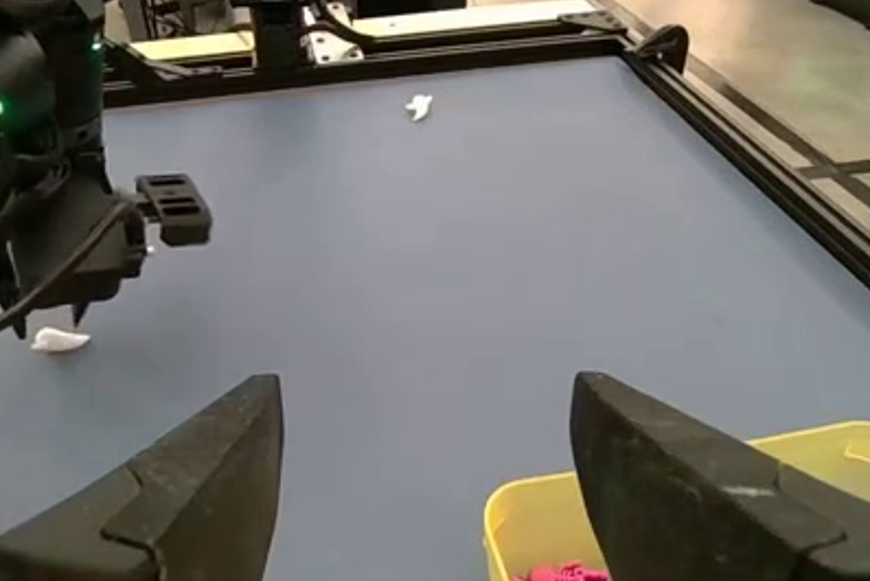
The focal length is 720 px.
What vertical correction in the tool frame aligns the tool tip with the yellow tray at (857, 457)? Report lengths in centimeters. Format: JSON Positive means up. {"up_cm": -12.0}
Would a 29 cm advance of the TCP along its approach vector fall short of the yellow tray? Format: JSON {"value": false}
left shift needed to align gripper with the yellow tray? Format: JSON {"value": false}
